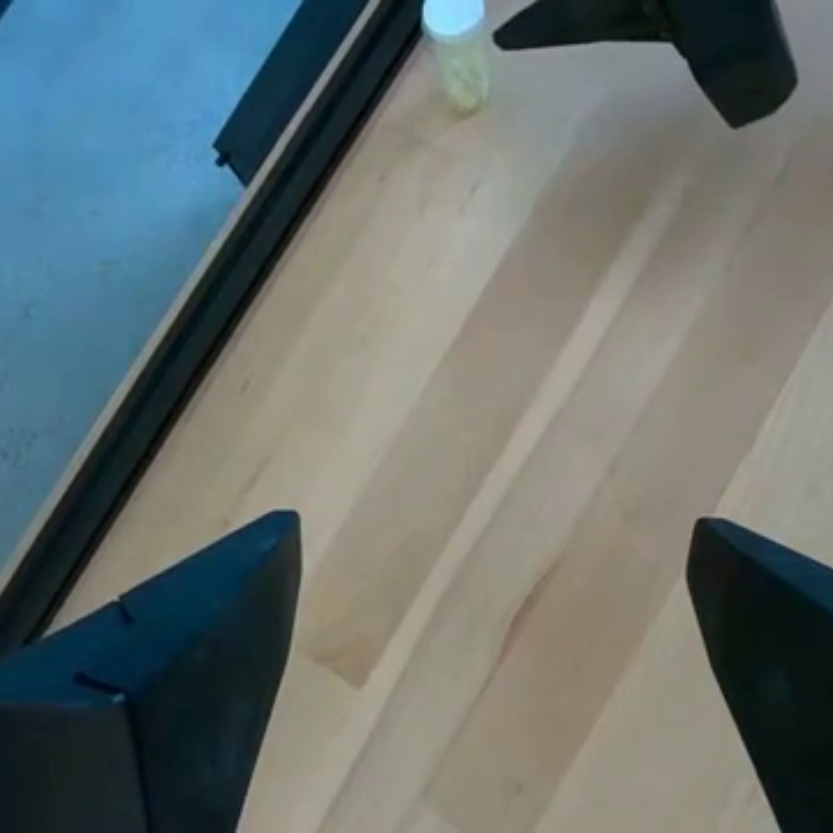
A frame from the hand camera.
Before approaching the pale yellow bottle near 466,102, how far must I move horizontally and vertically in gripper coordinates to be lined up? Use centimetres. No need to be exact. 1 to the right, 8 up
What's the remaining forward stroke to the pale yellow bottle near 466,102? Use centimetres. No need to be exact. 31
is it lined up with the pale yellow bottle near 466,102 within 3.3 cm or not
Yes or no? no
